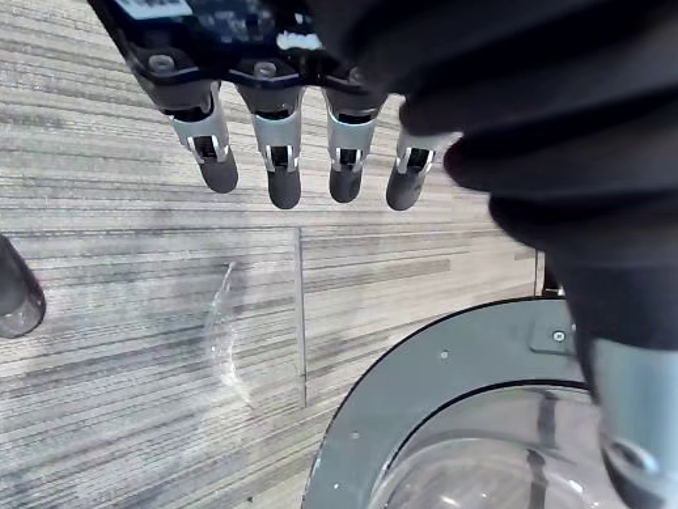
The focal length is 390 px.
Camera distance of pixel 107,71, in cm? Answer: Close to 43.5 cm.
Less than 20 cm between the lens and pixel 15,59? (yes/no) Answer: no
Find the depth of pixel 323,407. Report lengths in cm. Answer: About 64.7 cm.
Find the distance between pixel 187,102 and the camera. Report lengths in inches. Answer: The depth is 4.4 in.
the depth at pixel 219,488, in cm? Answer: Roughly 53.7 cm.
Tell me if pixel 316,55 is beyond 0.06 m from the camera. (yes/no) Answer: yes
